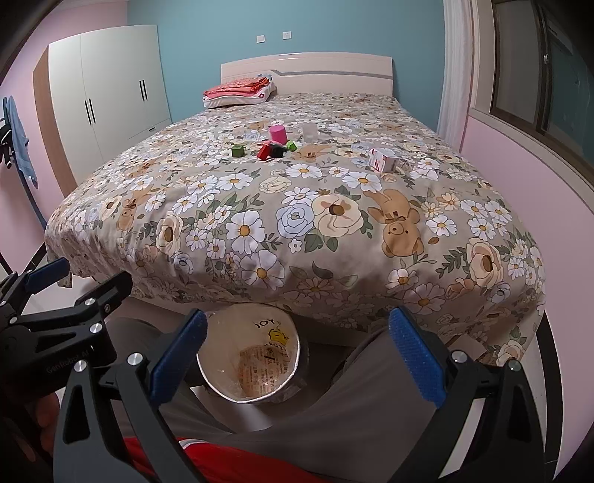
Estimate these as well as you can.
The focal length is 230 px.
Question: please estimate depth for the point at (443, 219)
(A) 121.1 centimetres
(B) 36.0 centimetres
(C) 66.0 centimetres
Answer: (B) 36.0 centimetres

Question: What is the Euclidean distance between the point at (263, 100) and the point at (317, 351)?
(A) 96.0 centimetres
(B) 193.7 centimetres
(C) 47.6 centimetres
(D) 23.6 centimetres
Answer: (B) 193.7 centimetres

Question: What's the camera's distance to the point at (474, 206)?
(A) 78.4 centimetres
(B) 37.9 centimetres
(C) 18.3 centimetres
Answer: (B) 37.9 centimetres

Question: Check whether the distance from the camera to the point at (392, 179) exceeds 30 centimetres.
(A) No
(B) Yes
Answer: (B) Yes

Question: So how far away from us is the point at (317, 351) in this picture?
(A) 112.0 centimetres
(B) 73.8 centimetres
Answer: (B) 73.8 centimetres

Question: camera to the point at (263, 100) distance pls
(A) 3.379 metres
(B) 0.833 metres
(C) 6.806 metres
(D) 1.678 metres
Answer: (D) 1.678 metres

